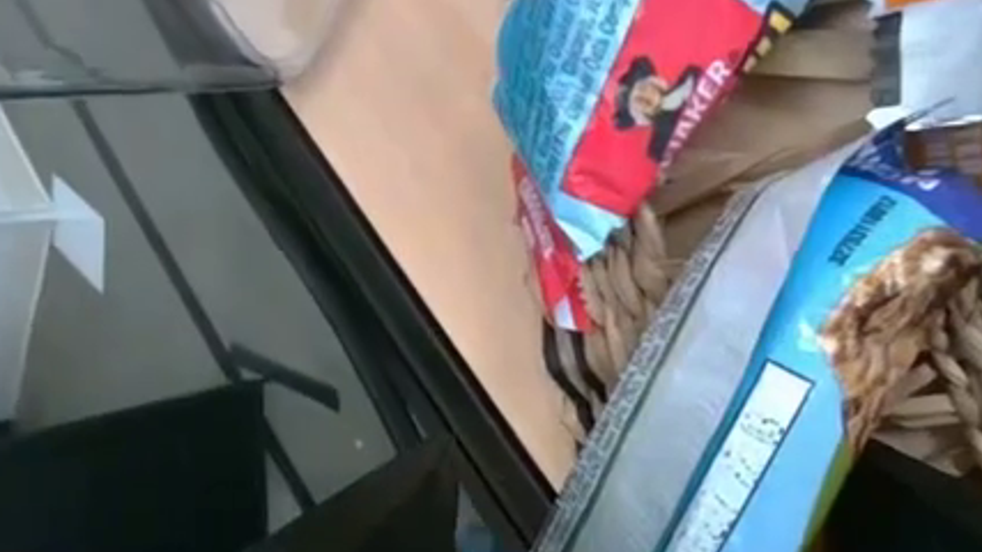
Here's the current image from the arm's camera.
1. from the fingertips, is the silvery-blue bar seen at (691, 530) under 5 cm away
yes
